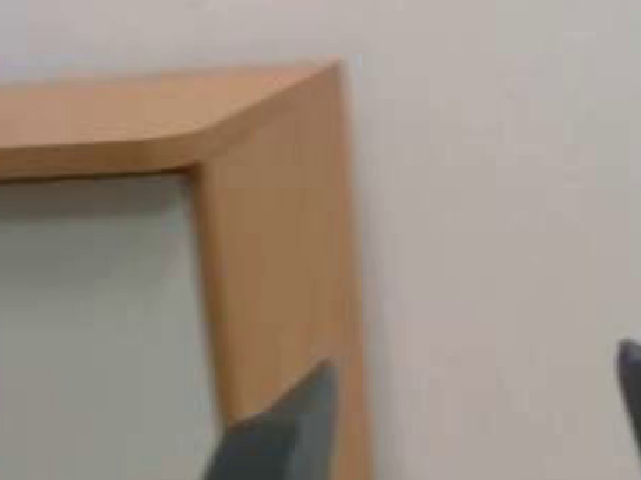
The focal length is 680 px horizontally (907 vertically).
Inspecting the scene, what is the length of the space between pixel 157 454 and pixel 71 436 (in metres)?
0.054

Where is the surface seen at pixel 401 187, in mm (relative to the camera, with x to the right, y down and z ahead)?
(88, -41, 718)

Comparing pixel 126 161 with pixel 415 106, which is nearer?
pixel 126 161

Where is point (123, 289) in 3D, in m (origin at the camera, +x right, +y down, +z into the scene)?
(-0.106, 0.022, 0.399)

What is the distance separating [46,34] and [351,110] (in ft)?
1.054

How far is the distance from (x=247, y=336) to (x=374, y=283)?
0.350 metres

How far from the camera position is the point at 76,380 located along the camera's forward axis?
423 millimetres

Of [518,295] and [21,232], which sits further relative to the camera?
[518,295]

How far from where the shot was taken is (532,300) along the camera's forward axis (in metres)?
0.710

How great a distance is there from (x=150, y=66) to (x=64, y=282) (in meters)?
0.378

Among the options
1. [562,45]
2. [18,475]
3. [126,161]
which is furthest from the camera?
[562,45]

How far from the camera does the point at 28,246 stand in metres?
0.408

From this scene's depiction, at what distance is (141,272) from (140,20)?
40.5cm

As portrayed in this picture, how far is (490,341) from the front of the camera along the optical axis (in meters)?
0.729

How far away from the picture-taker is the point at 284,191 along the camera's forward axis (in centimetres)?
48.6

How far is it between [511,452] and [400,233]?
0.763 ft

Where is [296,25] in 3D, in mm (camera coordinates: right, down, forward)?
(-18, -158, 710)

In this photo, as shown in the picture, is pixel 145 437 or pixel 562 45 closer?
pixel 145 437

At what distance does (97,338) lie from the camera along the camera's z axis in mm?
411

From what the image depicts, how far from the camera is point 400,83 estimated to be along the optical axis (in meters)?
0.697

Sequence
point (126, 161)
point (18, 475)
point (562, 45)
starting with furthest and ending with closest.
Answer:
point (562, 45)
point (18, 475)
point (126, 161)

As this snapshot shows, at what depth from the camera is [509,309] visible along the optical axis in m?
0.717

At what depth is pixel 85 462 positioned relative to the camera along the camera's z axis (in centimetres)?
43.6
